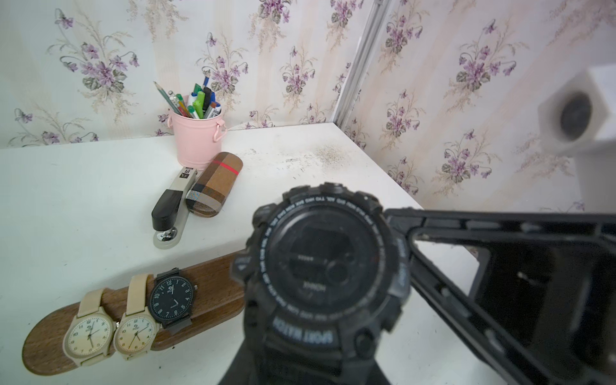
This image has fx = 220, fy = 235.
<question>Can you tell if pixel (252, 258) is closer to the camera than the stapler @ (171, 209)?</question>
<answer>Yes</answer>
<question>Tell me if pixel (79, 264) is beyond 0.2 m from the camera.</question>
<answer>Yes</answer>
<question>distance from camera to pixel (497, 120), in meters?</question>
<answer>0.491 m</answer>
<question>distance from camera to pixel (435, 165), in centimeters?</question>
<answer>61.6 cm</answer>
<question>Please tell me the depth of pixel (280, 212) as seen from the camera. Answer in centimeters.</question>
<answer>7.3 cm</answer>
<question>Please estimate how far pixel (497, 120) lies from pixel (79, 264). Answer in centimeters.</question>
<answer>81.0 cm</answer>
